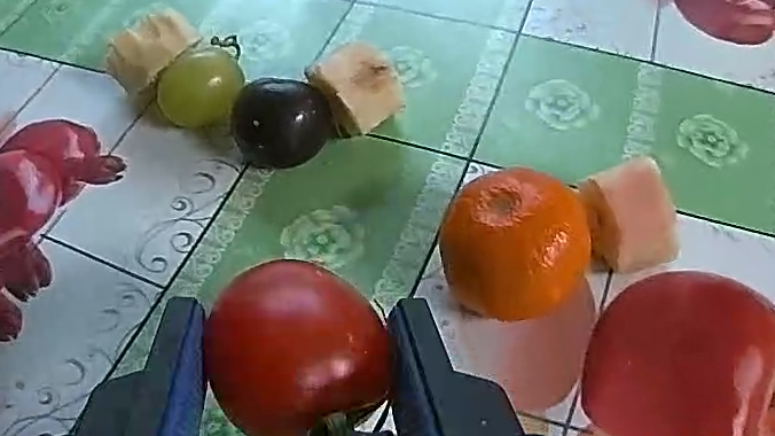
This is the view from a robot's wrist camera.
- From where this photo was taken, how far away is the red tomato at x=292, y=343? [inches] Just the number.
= 4.2
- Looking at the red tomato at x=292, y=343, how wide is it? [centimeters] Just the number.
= 3.0
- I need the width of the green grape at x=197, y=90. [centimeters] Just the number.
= 2.8
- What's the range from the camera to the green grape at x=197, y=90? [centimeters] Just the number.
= 21.4
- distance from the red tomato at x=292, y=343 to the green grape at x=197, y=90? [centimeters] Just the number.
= 12.0
